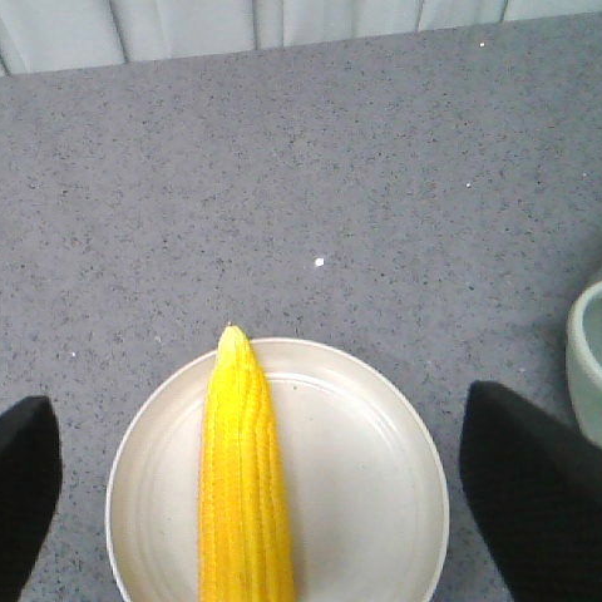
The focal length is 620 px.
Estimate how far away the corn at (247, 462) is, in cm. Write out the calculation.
Physical size ≈ 4.5 cm
Opposite edges: (201, 464), (280, 462)
Apparent size = sqrt((280 - 201)^2 + (464 - 462)^2) = 79 px
Distance = focal length * physical size / apparent size = 620 * 4.5 / 79 = 35.3 cm
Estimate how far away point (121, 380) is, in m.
0.438
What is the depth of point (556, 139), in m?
0.530
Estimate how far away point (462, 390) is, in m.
0.416
